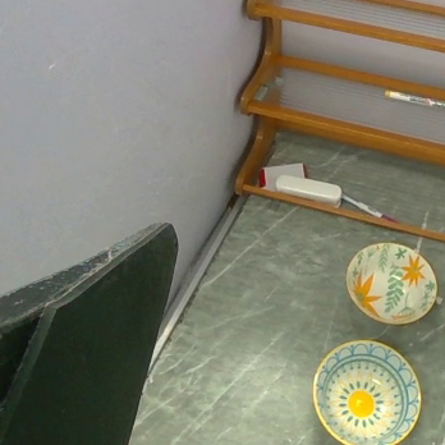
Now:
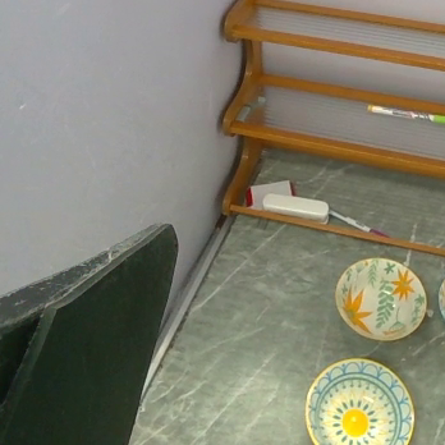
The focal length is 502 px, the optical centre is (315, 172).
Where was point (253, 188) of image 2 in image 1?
[266, 169]
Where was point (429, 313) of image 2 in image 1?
[438, 300]
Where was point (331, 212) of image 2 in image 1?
[344, 197]
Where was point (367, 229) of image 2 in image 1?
[379, 215]
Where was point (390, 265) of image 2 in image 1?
[401, 250]
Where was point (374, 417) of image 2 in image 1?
[380, 399]
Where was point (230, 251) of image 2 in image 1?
[242, 230]
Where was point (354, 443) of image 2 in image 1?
[360, 423]
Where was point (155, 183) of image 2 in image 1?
[173, 156]
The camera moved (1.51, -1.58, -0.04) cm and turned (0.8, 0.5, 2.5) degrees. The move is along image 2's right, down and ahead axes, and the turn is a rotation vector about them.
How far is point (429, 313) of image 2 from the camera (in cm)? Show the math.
Same point in image 1: (438, 300)
Lens distortion: small
With the camera's turn undone = (438, 300) rotated by (-0.8, -0.5, -2.5) degrees = (439, 302)
Parallax in y = 302 - 313 = -11 px
Pixels from centre = 302 - 172 = 130 px
Depth = (focal length * move down - pixels from centre * move ahead) / parallax = (502 * (-1.58) - 130 * (-0.04)) / (-11) = (-793.16 - (-5.2)) / (-11) = -787.96 / (-11) = 71.6 cm
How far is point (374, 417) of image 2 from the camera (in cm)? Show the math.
Same point in image 1: (380, 399)
Lens distortion: small
With the camera's turn undone = (380, 399) rotated by (-0.8, -0.5, -2.5) degrees = (386, 404)
Parallax in y = 404 - 417 = -13 px
Pixels from centre = 404 - 172 = 232 px
Depth = (focal length * move down - pixels from centre * move ahead) / parallax = (502 * (-1.58) - 232 * (-0.04)) / (-13) = (-793.16 - (-9.28)) / (-13) = -783.88 / (-13) = 60.3 cm
